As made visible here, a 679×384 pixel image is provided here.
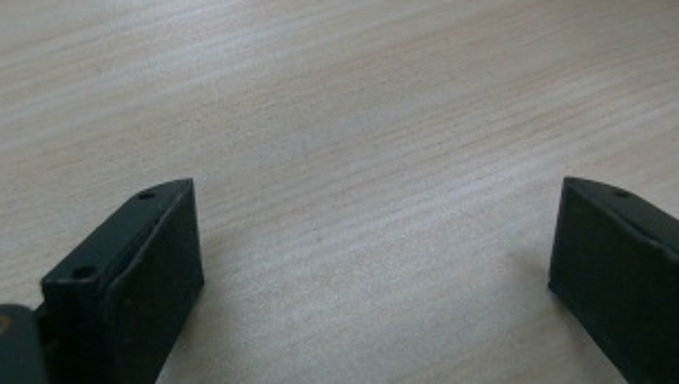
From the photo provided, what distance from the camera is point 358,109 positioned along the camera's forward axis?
12.7cm

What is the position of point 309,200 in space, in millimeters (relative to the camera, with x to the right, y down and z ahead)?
(-7, 2, 115)

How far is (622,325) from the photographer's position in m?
0.07

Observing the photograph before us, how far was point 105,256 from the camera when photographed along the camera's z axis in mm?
62

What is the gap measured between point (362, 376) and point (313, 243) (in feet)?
0.10

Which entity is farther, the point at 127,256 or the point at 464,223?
the point at 464,223

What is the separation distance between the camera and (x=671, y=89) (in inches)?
5.13

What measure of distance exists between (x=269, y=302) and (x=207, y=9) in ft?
0.30

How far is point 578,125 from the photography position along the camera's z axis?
4.92 inches

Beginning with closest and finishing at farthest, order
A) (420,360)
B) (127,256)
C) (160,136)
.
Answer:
(127,256)
(420,360)
(160,136)

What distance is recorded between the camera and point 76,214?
0.371 feet

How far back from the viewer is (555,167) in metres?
0.12

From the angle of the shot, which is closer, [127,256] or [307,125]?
[127,256]

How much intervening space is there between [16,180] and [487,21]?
0.14 m

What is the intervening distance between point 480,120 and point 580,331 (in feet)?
0.18

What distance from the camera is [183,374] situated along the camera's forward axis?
0.10 meters

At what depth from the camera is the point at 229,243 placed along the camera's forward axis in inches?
4.33

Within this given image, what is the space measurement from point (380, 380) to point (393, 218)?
3.5cm

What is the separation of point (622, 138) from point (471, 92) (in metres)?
0.04

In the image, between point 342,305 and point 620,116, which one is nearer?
point 342,305

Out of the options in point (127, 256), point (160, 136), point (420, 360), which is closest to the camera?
point (127, 256)

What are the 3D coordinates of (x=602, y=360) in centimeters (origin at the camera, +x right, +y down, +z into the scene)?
(5.4, 3.4, 9.9)

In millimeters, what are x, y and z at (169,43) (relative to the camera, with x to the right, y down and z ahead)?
(-49, -43, 138)
